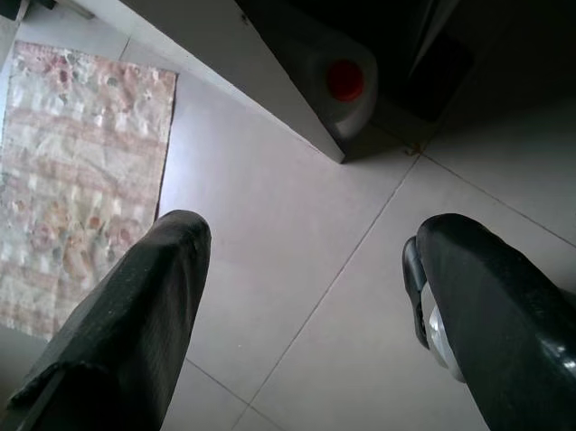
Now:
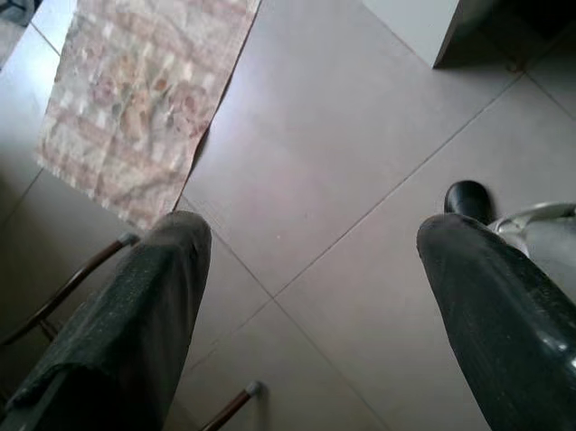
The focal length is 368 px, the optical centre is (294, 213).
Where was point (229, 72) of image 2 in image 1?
[155, 201]
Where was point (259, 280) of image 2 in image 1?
[231, 389]
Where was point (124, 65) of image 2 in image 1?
[55, 210]
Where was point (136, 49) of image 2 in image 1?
[64, 194]
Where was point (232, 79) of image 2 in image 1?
[160, 206]
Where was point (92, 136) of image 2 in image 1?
[39, 283]
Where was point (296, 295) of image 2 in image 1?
[270, 397]
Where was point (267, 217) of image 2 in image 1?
[224, 328]
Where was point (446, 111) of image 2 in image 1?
[362, 200]
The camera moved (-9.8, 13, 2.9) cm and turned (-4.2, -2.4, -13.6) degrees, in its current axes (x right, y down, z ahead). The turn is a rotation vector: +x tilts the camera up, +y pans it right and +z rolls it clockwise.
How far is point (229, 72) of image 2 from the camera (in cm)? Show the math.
Same point in image 1: (155, 201)
Lens distortion: small
Without the rotation = (155, 201) rotated by (4.2, 2.4, 13.6) degrees = (181, 144)
Parallax in y = 144 − 72 = 72 px
Pixels from centre = 144 − 213 = -69 px
Depth = (focal length × move down − pixels from centre × move ahead) / parallax = (368 × 13 − (-69) × 2.9) / 72 = (4784 − (-200.1)) / 72 = 4984.1 / 72 = 69.2 cm
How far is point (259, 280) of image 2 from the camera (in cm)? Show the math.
Same point in image 1: (231, 389)
Lens distortion: small
Without the rotation = (231, 389) rotated by (4.2, 2.4, 13.6) degrees = (213, 339)
Parallax in y = 339 − 280 = 59 px
Pixels from centre = 339 − 213 = 126 px
Depth = (focal length × move down − pixels from centre × move ahead) / parallax = (368 × 13 − 126 × 2.9) / 59 = (4784 − 365.4) / 59 = 4418.6 / 59 = 74.9 cm
